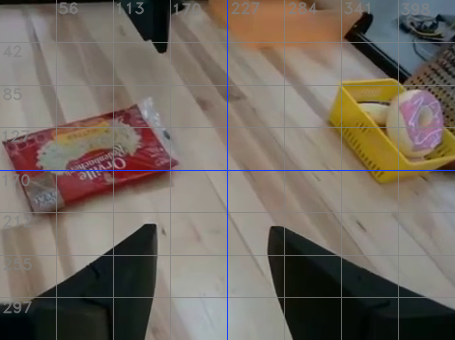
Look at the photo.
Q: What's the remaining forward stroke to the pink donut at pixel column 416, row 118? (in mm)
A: ~297 mm
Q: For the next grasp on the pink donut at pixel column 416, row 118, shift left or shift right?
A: right
